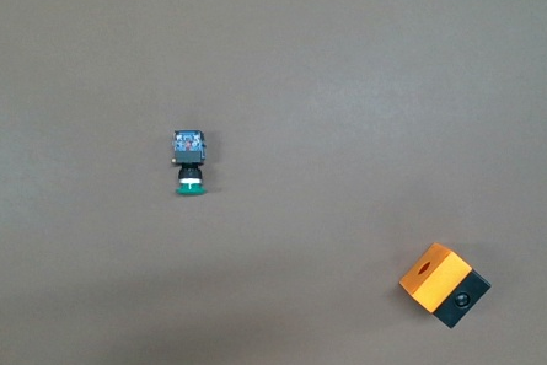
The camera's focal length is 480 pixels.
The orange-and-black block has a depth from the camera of 21.9 inches.
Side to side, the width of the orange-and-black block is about 3.5 inches.
